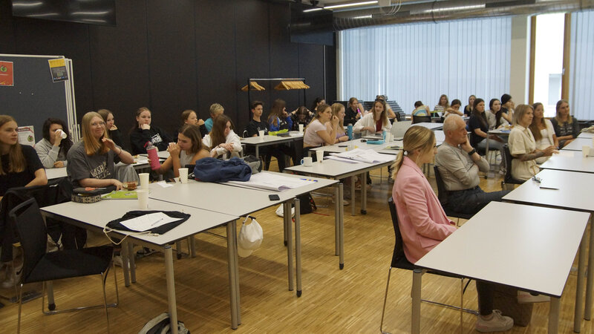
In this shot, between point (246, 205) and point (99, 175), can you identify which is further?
point (99, 175)

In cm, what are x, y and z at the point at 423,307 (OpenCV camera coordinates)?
(85, 95, 325)

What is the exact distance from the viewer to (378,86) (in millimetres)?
12461

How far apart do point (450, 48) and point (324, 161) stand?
777cm

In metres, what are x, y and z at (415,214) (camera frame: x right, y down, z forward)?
(0.67, 0.27, 2.71)

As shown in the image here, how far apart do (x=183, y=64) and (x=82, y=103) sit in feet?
6.89

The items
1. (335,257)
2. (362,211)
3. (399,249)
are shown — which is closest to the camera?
(399,249)

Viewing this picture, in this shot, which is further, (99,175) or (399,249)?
(99,175)

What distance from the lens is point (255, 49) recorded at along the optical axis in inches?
392

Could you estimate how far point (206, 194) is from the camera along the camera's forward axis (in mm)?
3430

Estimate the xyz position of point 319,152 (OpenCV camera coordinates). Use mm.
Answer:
(218, -139, 4633)

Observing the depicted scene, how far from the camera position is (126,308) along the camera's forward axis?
131 inches

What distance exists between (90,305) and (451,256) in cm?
252

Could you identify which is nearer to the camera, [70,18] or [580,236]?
[580,236]

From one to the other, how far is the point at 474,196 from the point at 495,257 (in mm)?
1680

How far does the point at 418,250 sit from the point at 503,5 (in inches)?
326

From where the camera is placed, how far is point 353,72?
12.8 m

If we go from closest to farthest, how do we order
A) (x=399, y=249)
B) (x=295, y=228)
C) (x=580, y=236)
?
(x=580, y=236)
(x=399, y=249)
(x=295, y=228)

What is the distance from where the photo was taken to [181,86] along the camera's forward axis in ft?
27.9

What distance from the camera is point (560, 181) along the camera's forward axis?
3.66 metres

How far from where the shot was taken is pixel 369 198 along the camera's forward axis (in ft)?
20.7

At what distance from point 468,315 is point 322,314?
3.10 feet

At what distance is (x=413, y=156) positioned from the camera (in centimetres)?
298
